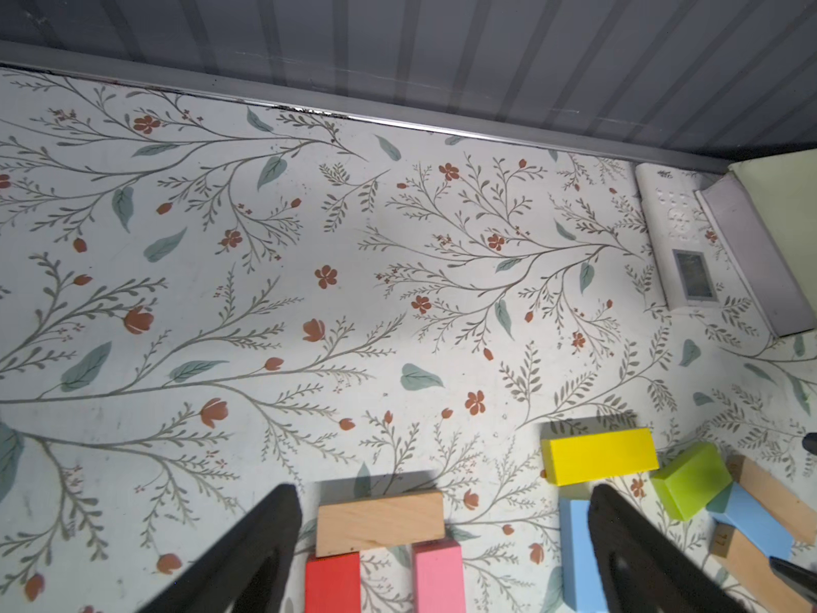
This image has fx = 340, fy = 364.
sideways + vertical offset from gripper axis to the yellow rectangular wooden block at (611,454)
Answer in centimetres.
right: 12.6 centimetres, then down: 12.1 centimetres
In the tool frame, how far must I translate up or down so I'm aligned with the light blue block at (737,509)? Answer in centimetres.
down: 16.8 centimetres
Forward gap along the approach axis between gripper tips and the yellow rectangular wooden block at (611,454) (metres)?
0.119 metres
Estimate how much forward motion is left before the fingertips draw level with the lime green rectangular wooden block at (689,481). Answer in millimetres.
117 millimetres
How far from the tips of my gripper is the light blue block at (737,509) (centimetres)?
30.6 centimetres
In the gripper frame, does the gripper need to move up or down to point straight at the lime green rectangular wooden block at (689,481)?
down
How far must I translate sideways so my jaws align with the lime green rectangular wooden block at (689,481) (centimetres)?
right: 19.2 centimetres
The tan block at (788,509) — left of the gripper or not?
no
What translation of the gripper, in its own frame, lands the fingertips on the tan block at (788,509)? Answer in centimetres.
right: 28.4 centimetres, then down: 18.0 centimetres, then forward: 11.8 centimetres
